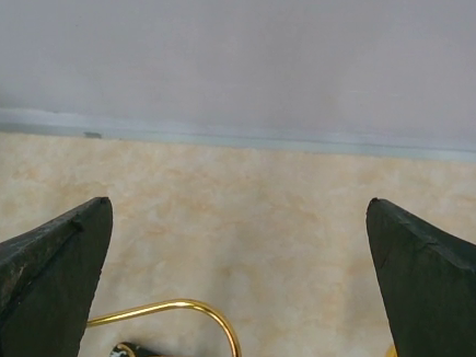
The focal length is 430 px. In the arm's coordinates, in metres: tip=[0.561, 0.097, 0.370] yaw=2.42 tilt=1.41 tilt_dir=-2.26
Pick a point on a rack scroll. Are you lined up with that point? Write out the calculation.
Rack scroll: at (217, 312)
Spot straight below the gripper: (311, 333)
Offset right in the image ~ -0.100 m
Offset up in the image ~ 0.023 m
Image right, in the arm's axes = (cos(yaw), sin(yaw)) = (cos(2.42), sin(2.42)) = (-0.751, 0.661)
Image up, in the arm's axes = (-sin(yaw), cos(yaw)) = (-0.661, -0.751)
Move = offset right * image right + offset up * image up = -0.100 * (-0.751, 0.661) + 0.023 * (-0.661, -0.751) = (0.060, -0.083) m
Goal = tip + move = (0.561, 0.097) + (0.060, -0.083) = (0.621, 0.014) m
Distance to move = sqrt(0.060**2 + (-0.083)**2) = 0.102 m
Lined up (within 0.02 m)? 0.102 >= 0.02, so no
